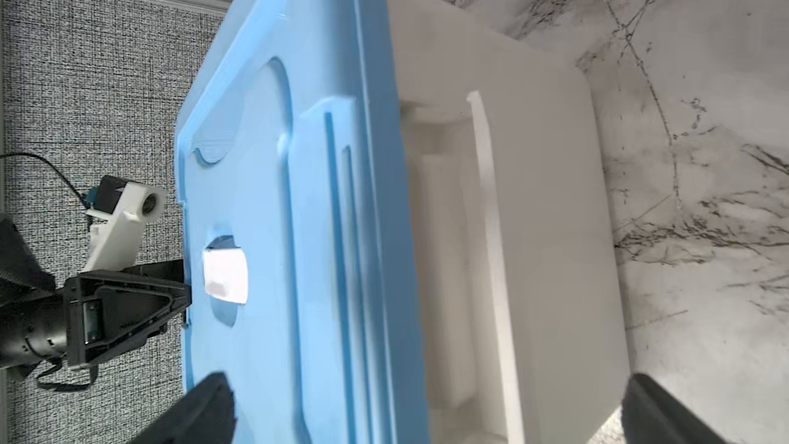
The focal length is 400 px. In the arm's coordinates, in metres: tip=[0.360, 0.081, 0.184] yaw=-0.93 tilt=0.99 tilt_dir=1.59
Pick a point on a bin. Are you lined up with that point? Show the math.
Bin: pixel (408, 310)
Going straight down, the gripper lands at: (687, 283)
Offset right in the picture ~ -0.009 m
Offset up in the picture ~ 0.016 m (measured in the arm's xy plane; from this camera angle, the point appears below the landing spot)
Picture right, in the arm's axes = (cos(yaw), sin(yaw)) = (cos(-0.93), sin(-0.93)) = (0.598, -0.802)
Picture up, in the arm's axes = (-sin(yaw), cos(yaw)) = (0.802, 0.598)
Move = offset right * picture right + offset up * picture up = -0.009 * (0.598, -0.802) + 0.016 * (0.802, 0.598) = (0.007, 0.017) m
New position = tip + move = (0.360, 0.081) + (0.007, 0.017) = (0.367, 0.098) m
Distance to move = sqrt(0.007**2 + 0.017**2) = 0.018 m
Lined up (within 0.02 m)? 0.018 < 0.02, so yes
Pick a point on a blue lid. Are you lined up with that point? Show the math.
Blue lid: pixel (287, 142)
Going straight down, the gripper lands at: (687, 283)
Offset right in the picture ~ -0.065 m
Offset up in the picture ~ 0.061 m
Picture right, in the arm's axes = (cos(yaw), sin(yaw)) = (cos(-0.93), sin(-0.93)) = (0.598, -0.802)
Picture up, in the arm's axes = (-sin(yaw), cos(yaw)) = (0.802, 0.598)
Move = offset right * picture right + offset up * picture up = -0.065 * (0.598, -0.802) + 0.061 * (0.802, 0.598) = (0.010, 0.089) m
New position = tip + move = (0.360, 0.081) + (0.010, 0.089) = (0.370, 0.170) m
Distance to move = sqrt(0.010**2 + 0.089**2) = 0.090 m
Lined up (within 0.02 m)? 0.090 >= 0.02, so no
